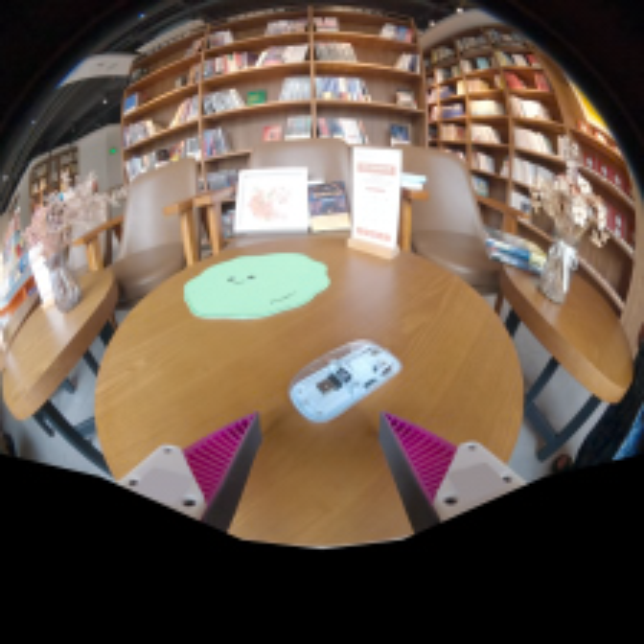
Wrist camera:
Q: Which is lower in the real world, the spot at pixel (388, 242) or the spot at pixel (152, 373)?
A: the spot at pixel (152, 373)
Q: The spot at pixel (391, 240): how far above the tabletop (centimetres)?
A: 3.5 cm
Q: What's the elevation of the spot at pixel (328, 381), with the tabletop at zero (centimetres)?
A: 1.6 cm
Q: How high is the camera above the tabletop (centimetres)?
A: 19.9 cm
